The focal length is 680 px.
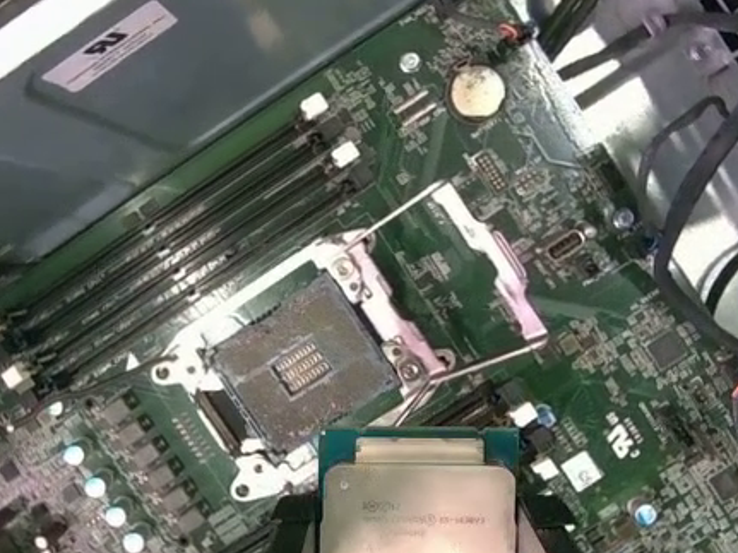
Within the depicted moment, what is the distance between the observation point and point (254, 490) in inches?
10.65

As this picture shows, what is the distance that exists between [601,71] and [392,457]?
194 millimetres

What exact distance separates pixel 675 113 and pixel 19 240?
0.259m

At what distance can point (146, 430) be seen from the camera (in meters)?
0.268

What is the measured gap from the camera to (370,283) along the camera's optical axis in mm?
256

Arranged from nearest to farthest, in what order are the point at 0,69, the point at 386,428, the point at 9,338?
the point at 0,69, the point at 386,428, the point at 9,338

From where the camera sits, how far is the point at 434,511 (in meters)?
0.146

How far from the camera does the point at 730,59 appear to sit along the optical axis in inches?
10.26

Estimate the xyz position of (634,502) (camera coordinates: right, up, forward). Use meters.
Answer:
(0.105, -0.089, 0.266)

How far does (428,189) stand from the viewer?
0.261m

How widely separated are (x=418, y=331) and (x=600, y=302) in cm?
7.2

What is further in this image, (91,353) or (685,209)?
(91,353)

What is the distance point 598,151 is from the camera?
0.258m

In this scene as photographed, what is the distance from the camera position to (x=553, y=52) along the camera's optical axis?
0.266 meters

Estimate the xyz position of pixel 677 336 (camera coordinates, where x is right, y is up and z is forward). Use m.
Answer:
(0.121, -0.023, 0.262)

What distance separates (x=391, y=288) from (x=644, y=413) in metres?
0.111

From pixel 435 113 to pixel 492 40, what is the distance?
35 mm

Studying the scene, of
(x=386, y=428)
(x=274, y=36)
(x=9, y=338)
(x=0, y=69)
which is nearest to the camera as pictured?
(x=0, y=69)

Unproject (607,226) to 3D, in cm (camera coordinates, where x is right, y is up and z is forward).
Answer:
(9.2, 1.9, 26.0)

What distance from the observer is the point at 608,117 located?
0.887 feet

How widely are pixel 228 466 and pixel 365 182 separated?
12.5 cm

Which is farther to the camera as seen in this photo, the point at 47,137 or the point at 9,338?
the point at 9,338

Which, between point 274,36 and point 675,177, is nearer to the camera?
point 274,36
